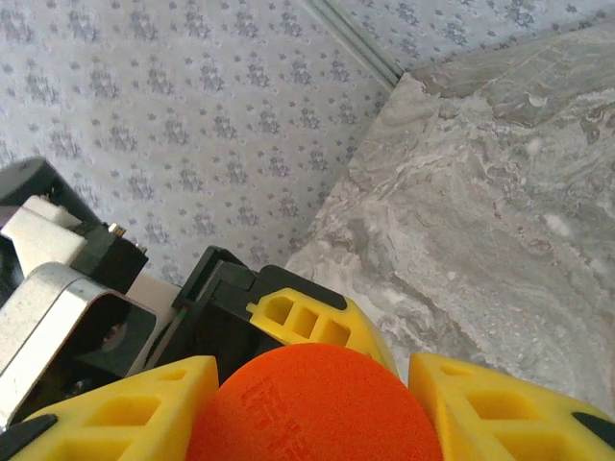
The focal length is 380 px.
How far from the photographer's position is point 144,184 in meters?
0.659

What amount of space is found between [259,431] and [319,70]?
2.502 ft

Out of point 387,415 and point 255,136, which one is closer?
point 387,415

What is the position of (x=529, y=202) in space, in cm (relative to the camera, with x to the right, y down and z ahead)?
(22.9, -3.0, 38.6)

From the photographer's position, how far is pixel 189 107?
663 mm

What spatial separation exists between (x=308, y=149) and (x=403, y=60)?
260 millimetres

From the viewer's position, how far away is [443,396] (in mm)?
69

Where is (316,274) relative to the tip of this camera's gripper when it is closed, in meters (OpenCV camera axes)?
(0.012, 0.037, 0.539)

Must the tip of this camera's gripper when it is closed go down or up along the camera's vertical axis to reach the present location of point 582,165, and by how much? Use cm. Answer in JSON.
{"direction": "up", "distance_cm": 9.9}

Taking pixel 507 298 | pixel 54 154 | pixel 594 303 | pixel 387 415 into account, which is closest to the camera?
pixel 387 415

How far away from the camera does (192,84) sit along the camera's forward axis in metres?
0.657

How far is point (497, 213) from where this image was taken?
410 mm

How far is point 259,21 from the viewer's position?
26.72 inches

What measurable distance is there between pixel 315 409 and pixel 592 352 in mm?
305

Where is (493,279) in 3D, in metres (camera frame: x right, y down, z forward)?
(0.185, 0.049, 0.375)

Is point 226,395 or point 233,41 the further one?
point 233,41

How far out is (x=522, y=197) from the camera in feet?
1.298

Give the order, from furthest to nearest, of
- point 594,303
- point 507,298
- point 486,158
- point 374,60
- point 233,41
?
point 374,60
point 233,41
point 486,158
point 507,298
point 594,303

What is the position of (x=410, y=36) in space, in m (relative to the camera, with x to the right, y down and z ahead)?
(0.184, -0.351, 0.673)

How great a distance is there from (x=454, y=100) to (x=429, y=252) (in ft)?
0.873

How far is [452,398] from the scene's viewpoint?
68 mm

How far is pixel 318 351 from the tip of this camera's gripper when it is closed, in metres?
0.016

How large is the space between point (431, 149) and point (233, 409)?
54.6cm

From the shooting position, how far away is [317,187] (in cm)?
79.6

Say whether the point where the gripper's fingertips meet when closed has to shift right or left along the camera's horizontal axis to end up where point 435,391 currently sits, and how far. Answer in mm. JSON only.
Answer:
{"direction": "right", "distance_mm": 24}

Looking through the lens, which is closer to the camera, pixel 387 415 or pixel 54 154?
pixel 387 415
